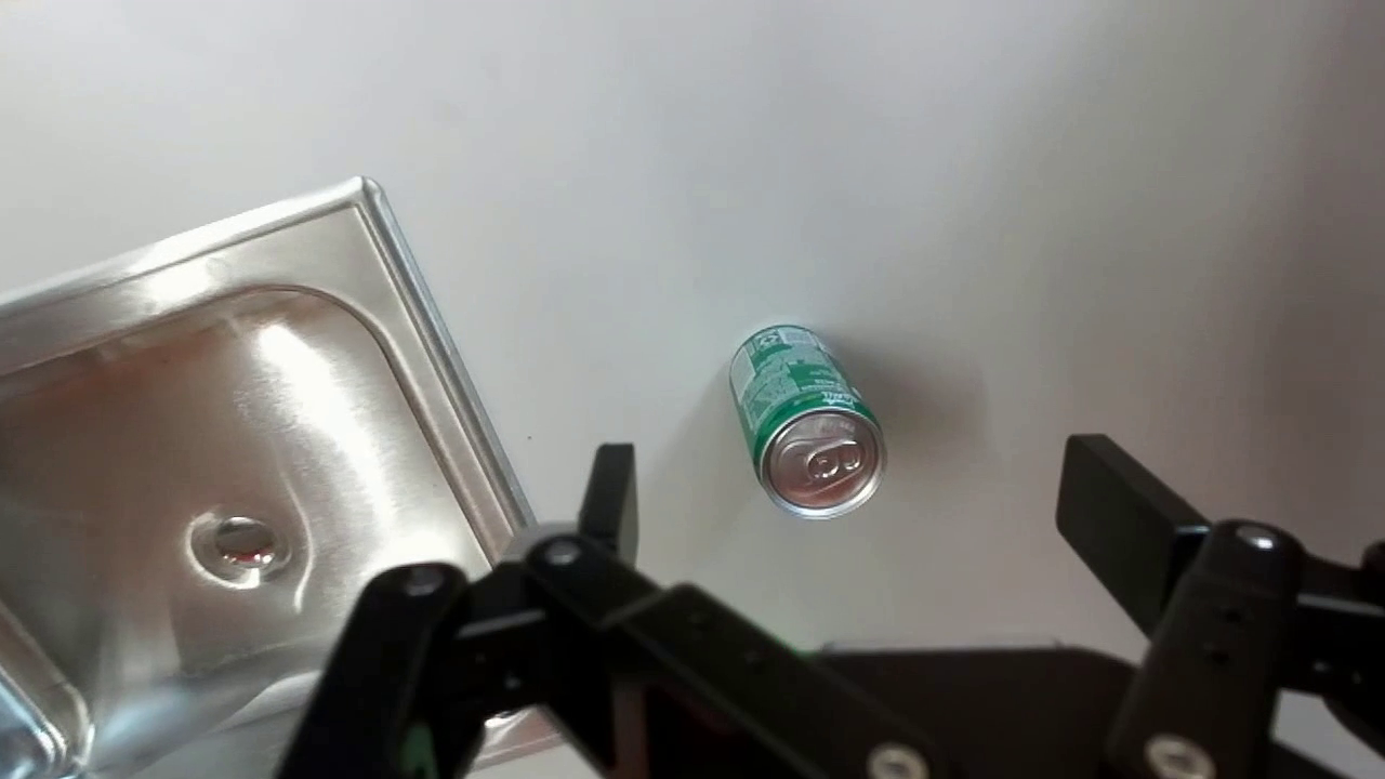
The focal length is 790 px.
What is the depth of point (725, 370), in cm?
42.4
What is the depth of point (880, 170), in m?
0.389
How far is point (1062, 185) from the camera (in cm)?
40.0
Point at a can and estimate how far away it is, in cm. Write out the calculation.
Position in the image: (809, 425)
Edges: (747, 440), (863, 401)
Size in pixels = √((863 - 747)² + (440 - 401)²) = 122 px
True size ≈ 5.2 cm
Distance from the camera = focal length · true size / size in pixels = 790 · 5.2 / 122 = 33.7 cm
